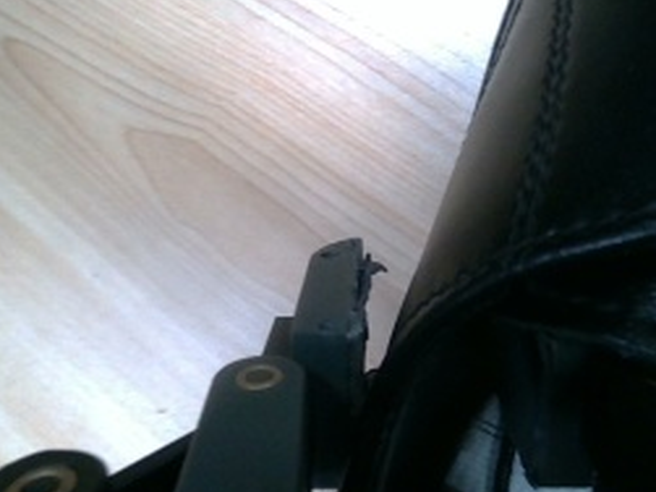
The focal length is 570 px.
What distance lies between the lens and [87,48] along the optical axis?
18.8 cm

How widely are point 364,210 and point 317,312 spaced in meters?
0.079

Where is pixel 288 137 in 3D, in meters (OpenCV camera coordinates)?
(-0.011, -0.031, 0.163)

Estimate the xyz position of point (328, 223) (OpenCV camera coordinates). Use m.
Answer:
(0.000, -0.006, 0.159)

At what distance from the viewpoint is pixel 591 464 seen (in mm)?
74

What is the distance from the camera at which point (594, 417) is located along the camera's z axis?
0.229 feet

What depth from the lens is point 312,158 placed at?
160 mm

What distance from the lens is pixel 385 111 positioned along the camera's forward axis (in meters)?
0.153

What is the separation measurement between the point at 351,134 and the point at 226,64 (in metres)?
0.045

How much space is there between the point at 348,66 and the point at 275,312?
72 millimetres

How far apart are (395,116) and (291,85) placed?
0.032 metres

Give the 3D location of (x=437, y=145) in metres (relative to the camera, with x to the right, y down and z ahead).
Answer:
(0.029, -0.026, 0.148)

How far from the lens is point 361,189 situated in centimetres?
15.5

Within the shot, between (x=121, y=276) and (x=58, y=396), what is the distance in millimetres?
47

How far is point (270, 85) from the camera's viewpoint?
6.50 inches

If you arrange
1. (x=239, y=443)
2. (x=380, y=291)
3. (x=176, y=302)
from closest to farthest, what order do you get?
1. (x=239, y=443)
2. (x=380, y=291)
3. (x=176, y=302)

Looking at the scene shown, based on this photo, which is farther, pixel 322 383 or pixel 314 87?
pixel 314 87

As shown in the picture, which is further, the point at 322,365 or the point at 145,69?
the point at 145,69

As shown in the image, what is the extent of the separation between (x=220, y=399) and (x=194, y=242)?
4.37 inches

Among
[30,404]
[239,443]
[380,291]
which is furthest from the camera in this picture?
[30,404]

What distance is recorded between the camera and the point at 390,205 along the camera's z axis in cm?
15.2

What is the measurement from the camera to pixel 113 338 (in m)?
0.185

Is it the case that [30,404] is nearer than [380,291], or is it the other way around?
[380,291]
